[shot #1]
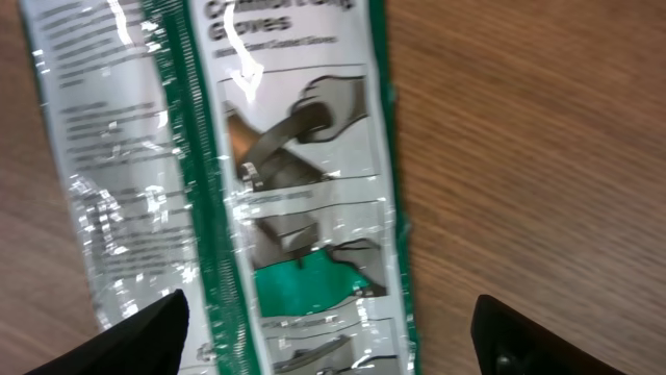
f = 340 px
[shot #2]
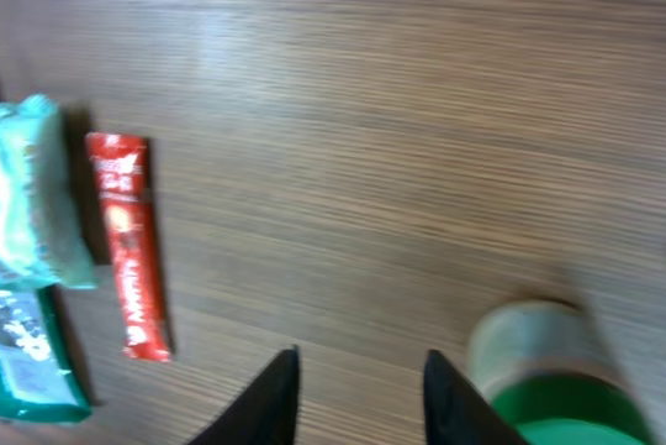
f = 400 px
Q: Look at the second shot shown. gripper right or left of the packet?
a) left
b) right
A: b)
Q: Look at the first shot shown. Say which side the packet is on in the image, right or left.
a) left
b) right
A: a)
